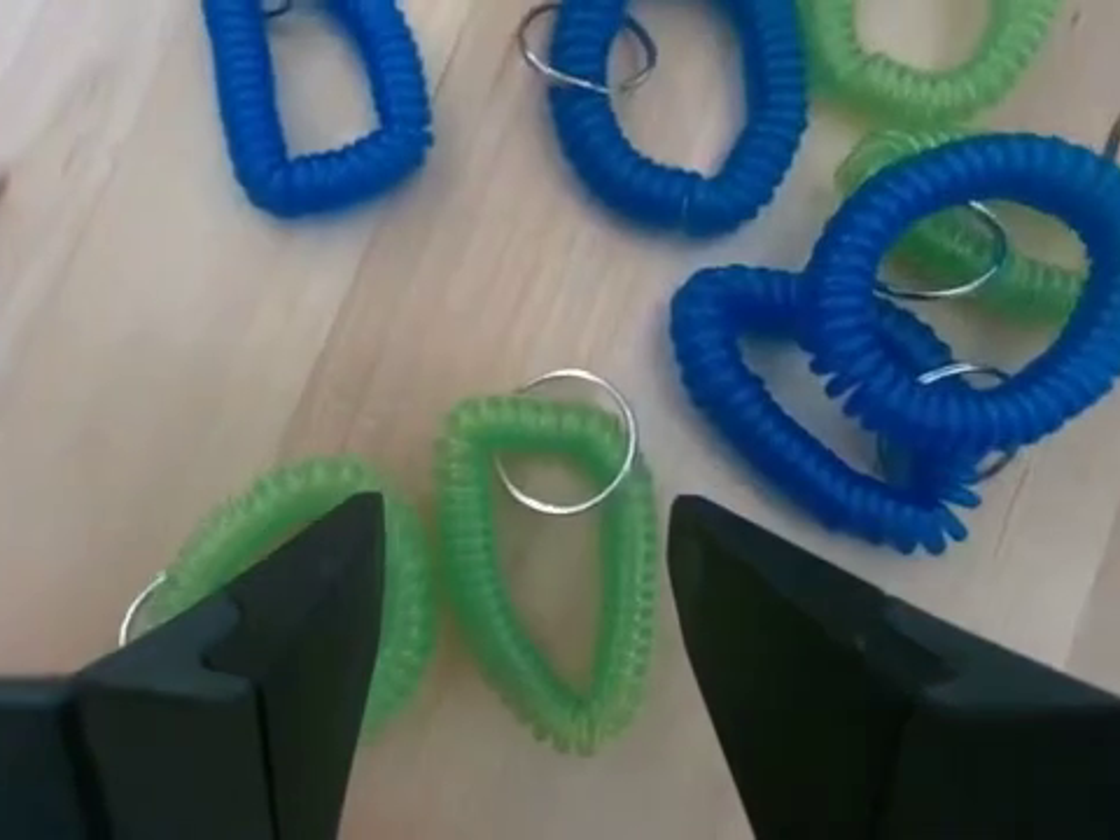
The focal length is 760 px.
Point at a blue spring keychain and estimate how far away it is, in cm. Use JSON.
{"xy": [950, 423], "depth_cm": 11.5}
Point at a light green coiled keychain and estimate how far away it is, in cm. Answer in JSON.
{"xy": [908, 94], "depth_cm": 13.2}
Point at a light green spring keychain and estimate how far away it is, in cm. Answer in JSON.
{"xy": [493, 423], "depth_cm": 12.6}
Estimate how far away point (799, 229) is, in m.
0.135
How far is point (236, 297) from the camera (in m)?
0.132
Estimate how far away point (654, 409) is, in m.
0.132
